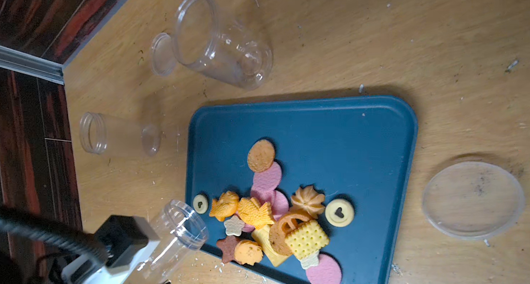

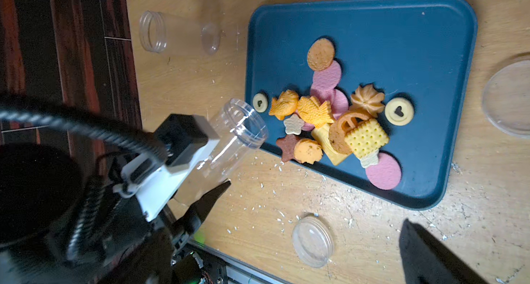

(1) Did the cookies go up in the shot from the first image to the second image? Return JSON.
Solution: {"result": "yes"}
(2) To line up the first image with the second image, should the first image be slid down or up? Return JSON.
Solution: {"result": "up"}
